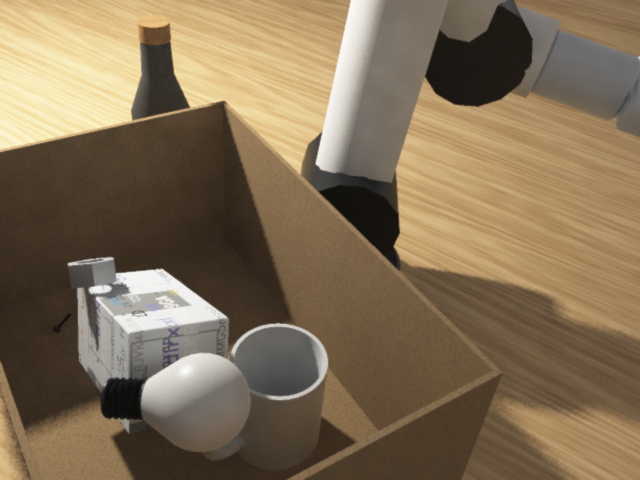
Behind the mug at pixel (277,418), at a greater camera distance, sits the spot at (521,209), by thirty-five centimetres.
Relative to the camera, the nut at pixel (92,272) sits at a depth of forty-eight centimetres.
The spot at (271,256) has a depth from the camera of sixty-five centimetres.
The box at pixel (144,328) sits forty-three centimetres from the camera.
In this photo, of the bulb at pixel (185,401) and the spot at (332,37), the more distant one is the spot at (332,37).
